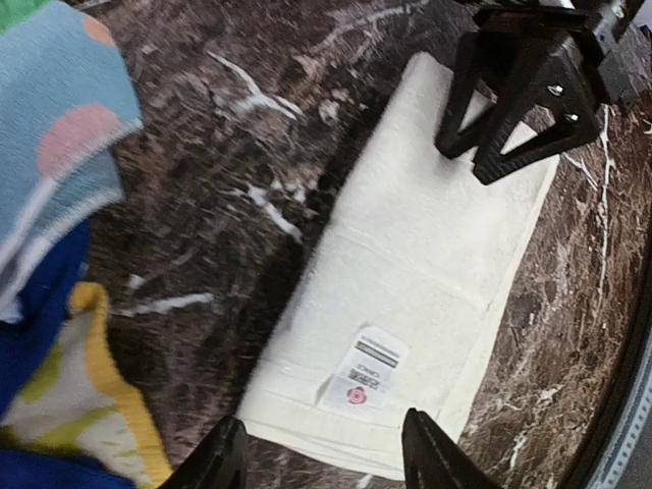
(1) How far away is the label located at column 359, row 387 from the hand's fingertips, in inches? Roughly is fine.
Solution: 3 inches.
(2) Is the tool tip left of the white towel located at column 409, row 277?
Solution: Yes.
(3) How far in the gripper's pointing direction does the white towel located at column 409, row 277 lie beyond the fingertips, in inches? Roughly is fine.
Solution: 4 inches.
